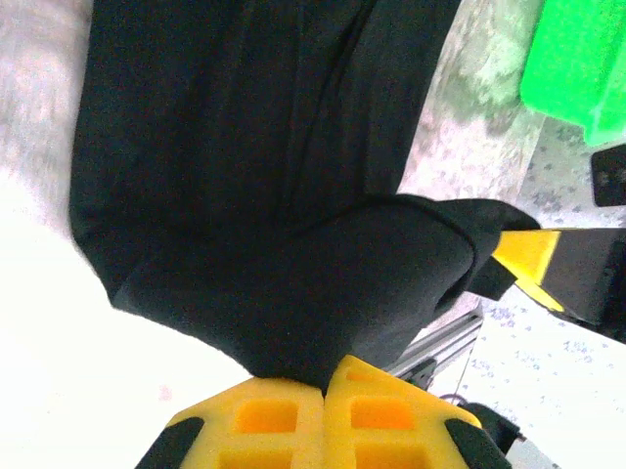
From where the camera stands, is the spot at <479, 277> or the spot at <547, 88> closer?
The spot at <479, 277>.
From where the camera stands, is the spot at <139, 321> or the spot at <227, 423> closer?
The spot at <227, 423>.
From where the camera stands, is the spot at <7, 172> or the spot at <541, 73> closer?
The spot at <7, 172>.
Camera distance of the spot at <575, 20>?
0.416 m.
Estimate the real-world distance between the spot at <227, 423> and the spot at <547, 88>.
0.521 m.
